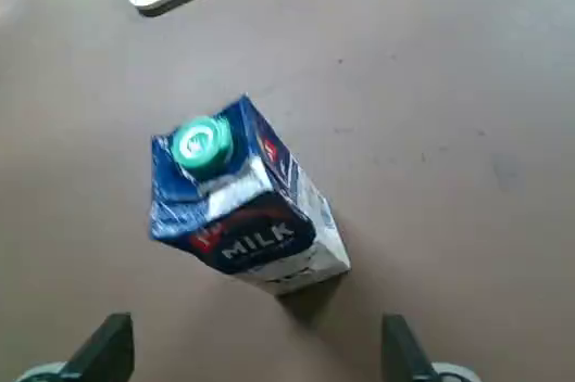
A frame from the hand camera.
For the fingertips to be even with the carton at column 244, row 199, the arm must advance 49 mm.
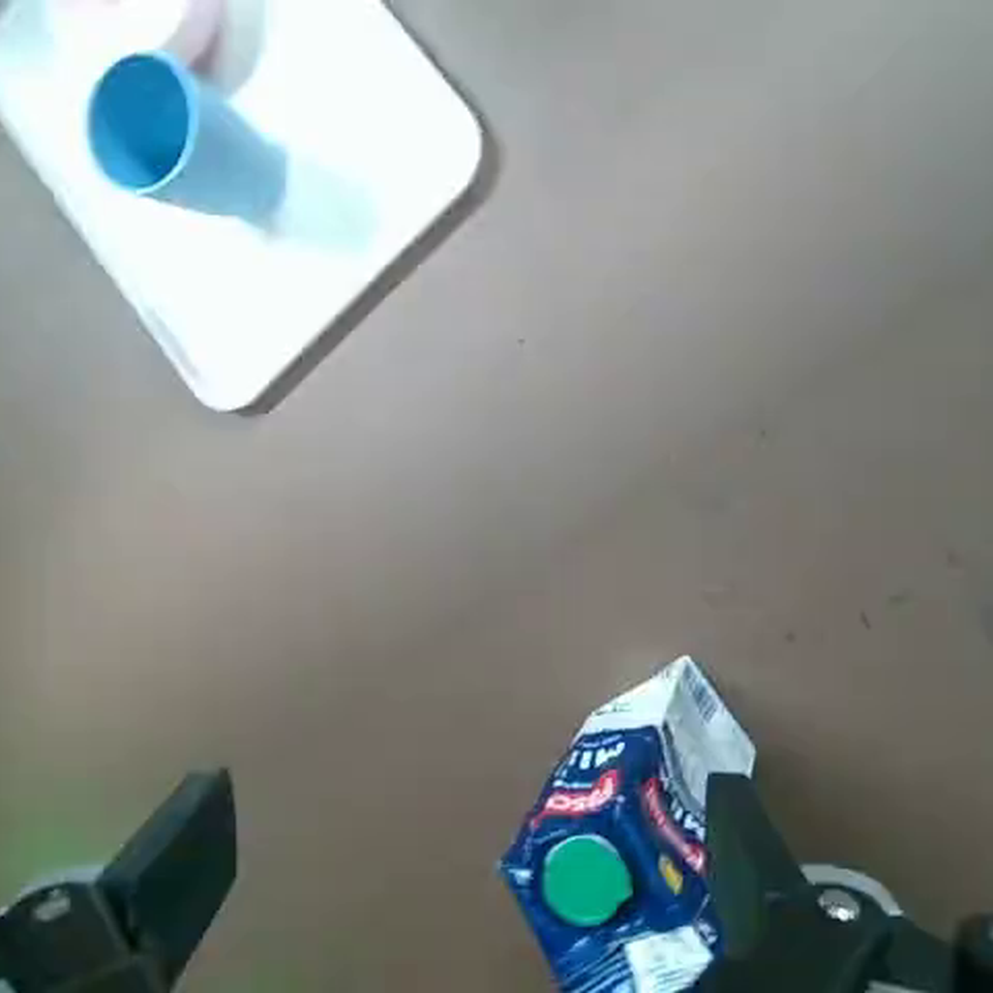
For the fingertips to be even with the white tray at column 334, row 230, the arm must advance 391 mm.
